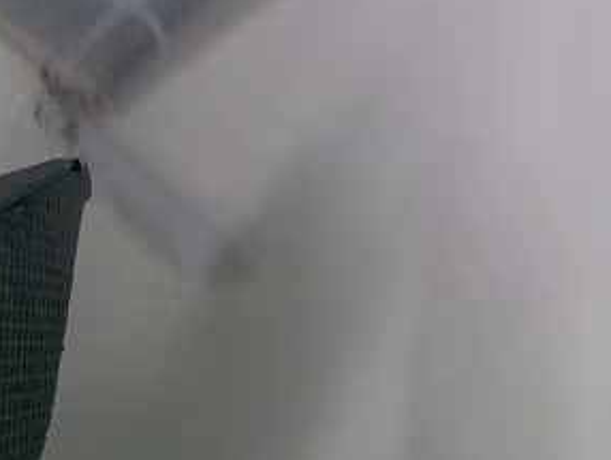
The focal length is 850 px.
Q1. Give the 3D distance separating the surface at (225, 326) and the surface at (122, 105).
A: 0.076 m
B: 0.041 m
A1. A

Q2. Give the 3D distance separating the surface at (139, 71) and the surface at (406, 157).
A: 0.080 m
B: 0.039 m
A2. A

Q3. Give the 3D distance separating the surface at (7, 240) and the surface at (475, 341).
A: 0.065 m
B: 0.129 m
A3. B

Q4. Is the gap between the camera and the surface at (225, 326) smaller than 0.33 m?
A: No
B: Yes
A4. B

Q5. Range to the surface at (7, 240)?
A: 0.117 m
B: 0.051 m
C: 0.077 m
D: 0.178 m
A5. C

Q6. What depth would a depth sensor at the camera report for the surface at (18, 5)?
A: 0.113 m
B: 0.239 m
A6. B

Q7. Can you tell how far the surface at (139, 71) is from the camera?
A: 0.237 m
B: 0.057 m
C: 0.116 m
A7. A

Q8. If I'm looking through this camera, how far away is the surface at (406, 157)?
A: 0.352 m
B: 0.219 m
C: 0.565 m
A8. B

